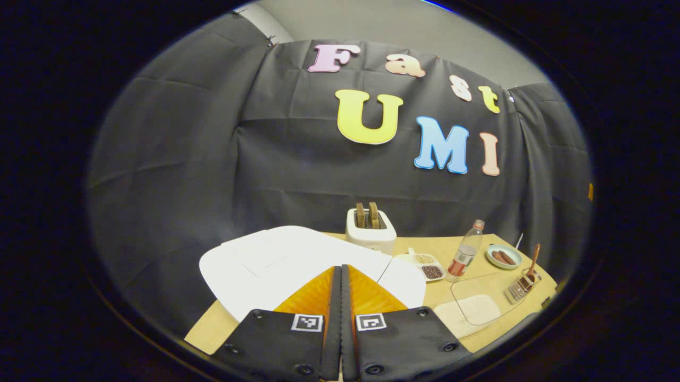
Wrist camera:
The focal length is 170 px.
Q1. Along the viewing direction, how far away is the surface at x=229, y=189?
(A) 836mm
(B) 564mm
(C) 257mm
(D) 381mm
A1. (A)

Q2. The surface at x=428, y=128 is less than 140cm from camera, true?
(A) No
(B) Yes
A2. (B)

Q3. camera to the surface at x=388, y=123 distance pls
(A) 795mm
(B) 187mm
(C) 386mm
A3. (A)

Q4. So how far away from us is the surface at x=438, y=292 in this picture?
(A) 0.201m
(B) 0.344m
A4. (B)

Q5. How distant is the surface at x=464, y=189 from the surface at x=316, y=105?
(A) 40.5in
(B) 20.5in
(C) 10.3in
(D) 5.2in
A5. (A)

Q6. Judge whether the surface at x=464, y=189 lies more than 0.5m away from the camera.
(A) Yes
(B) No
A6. (A)

